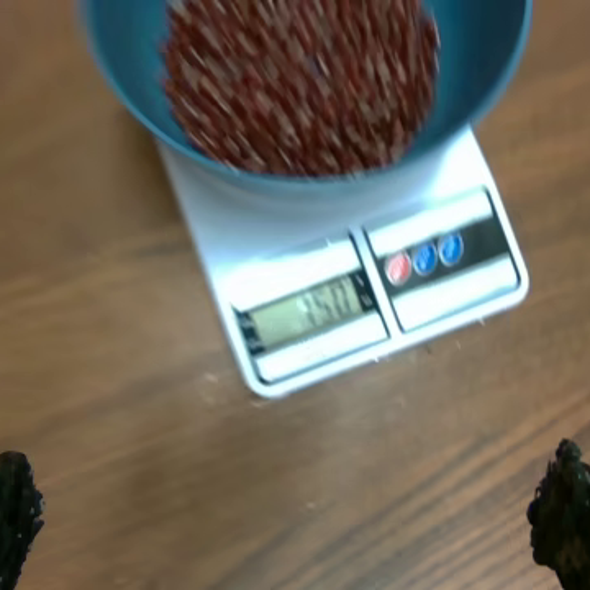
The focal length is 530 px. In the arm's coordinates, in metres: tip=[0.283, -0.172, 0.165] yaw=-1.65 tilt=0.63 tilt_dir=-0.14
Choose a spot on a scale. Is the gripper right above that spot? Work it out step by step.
Scale: at (356, 269)
Where the gripper would land: (281, 422)
Gap right in the image ≈ 0.036 m
Gap up in the image ≈ 0.075 m
Image right, in the arm's axes = (cos(yaw), sin(yaw)) = (cos(-1.65), sin(-1.65)) = (-0.079, -0.997)
Image up, in the arm's axes = (-sin(yaw), cos(yaw)) = (0.997, -0.079)
Move = gap right × image right + gap up × image up = 0.036 × (-0.079, -0.997) + 0.075 × (0.997, -0.079) = (0.072, -0.042) m
Target = tip + move = (0.283, -0.172) + (0.072, -0.042) = (0.355, -0.214) m
Length of the move = √(0.072² + (-0.042)²) = 0.083 m
Lined up (within 0.02 m)? 0.083 ≥ 0.02, so no
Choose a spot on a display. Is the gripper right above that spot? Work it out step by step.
Display: at (313, 310)
Where the gripper would land: (281, 422)
Gap right in the image ≈ 0.015 m
Gap up in the image ≈ 0.055 m
Image right, in the arm's axes = (cos(yaw), sin(yaw)) = (cos(-1.65), sin(-1.65)) = (-0.079, -0.997)
Image up, in the arm's axes = (-sin(yaw), cos(yaw)) = (0.997, -0.079)
Move = gap right × image right + gap up × image up = 0.015 × (-0.079, -0.997) + 0.055 × (0.997, -0.079) = (0.054, -0.019) m
Target = tip + move = (0.283, -0.172) + (0.054, -0.019) = (0.337, -0.191) m
Length of the move = √(0.054² + (-0.019)²) = 0.057 m
Lined up (within 0.02 m)? 0.057 ≥ 0.02, so no
